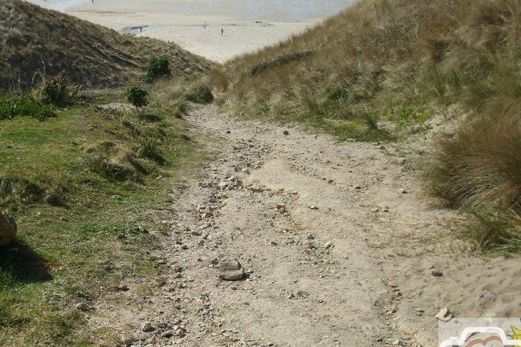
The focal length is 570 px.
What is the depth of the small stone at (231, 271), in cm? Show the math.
Edge pixels: (218, 270), (244, 270)
Real size ≈ 29.9 cm
Apparent size = 244 − 218 = 26 px
Distance from the camera = focal length × real size / apparent size = 570 × 29.9 / 26 = 655.5 cm
